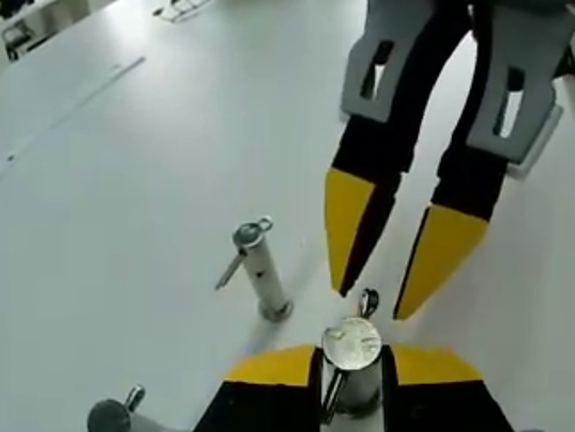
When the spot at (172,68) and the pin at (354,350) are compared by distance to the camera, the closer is the pin at (354,350).
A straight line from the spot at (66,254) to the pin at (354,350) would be 23.6 cm long.
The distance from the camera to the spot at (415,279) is 12.8 cm.
